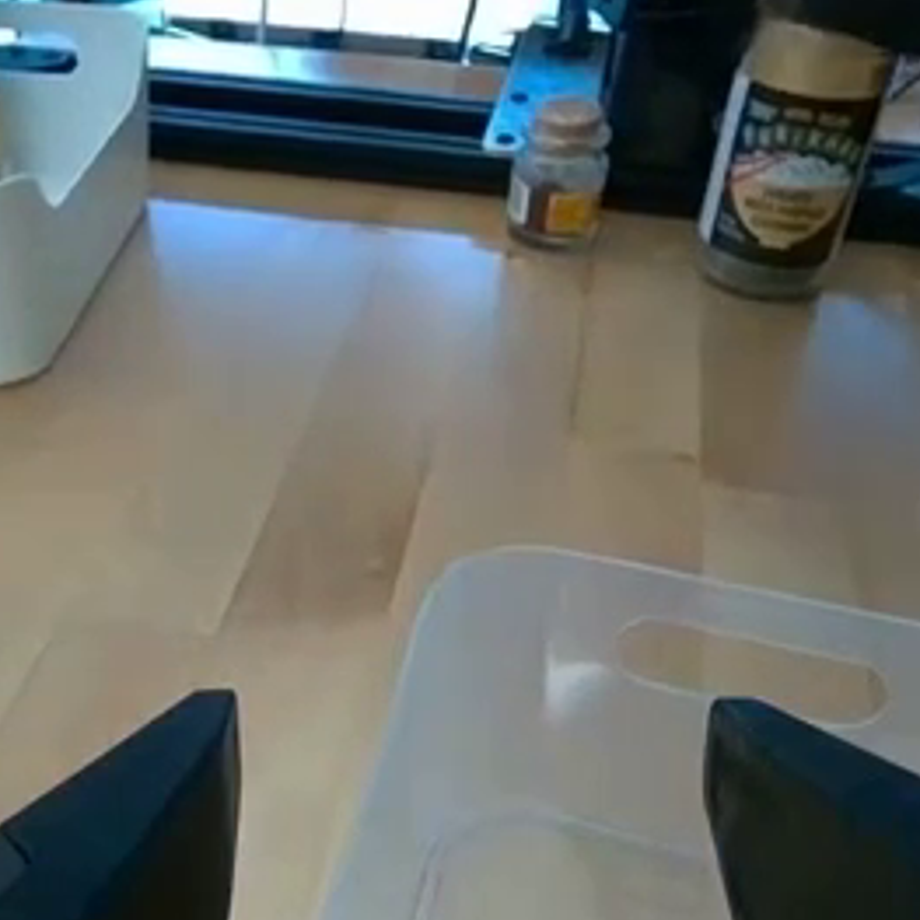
(1) How much jaw opening does the small jar near (561, 162) require? (Unit: cm) No need to be exact.
Solution: 4 centimeters
(2) What's the span of the small jar near (561, 162) along its longest direction? (Unit: cm) No need to be exact.
Solution: 6 centimeters
